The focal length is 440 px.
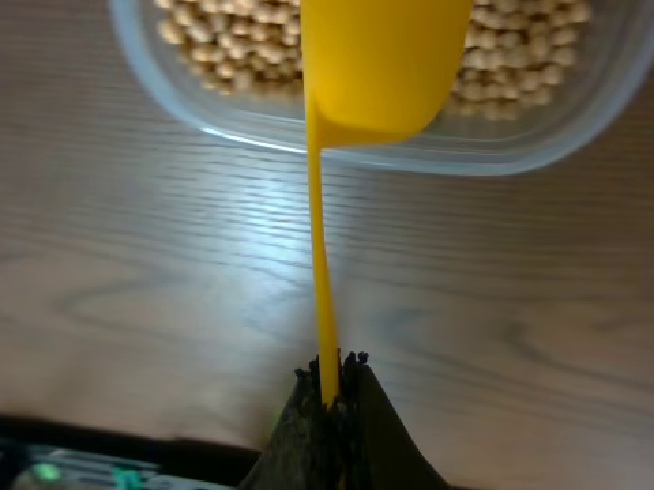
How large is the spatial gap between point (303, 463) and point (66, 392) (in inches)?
15.66

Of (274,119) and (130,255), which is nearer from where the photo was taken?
(274,119)

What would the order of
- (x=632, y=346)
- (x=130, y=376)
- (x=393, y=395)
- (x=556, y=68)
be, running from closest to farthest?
(x=556, y=68) → (x=632, y=346) → (x=393, y=395) → (x=130, y=376)

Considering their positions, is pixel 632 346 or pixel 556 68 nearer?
pixel 556 68

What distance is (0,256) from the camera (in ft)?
0.973

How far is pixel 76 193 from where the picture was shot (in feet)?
0.856

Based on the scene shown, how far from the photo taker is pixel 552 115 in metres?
0.145

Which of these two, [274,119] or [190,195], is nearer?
[274,119]

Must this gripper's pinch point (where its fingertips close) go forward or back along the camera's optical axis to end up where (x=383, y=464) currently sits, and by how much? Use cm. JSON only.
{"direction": "back", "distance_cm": 3.6}

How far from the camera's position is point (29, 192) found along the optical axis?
0.264 metres

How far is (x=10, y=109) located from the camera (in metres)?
0.235

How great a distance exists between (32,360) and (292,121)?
13.22 inches

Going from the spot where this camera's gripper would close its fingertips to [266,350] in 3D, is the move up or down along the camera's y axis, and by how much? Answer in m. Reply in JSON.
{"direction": "down", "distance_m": 0.042}

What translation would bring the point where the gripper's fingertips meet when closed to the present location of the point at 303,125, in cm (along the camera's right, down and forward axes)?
(-0.7, -7.6, 5.9)

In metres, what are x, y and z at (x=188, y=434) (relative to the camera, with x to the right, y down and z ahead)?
(-0.124, 0.170, 0.392)

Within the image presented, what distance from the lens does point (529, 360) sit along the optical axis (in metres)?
0.294

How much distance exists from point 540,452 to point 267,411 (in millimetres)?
218

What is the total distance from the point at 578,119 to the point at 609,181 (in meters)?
0.107

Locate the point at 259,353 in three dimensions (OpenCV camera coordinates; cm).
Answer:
(-4.9, 7.8, 32.0)

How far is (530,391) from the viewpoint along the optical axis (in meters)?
0.310

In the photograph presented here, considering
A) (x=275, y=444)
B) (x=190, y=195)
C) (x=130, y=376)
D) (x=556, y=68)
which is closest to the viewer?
(x=275, y=444)

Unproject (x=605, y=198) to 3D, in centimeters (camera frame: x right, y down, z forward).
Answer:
(14.2, -2.4, 22.5)

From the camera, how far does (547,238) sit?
0.242 meters

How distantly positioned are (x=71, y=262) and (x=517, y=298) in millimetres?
287

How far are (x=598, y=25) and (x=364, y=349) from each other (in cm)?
22.7

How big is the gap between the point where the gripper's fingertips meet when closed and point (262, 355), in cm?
23.6

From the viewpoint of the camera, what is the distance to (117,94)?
0.735 feet
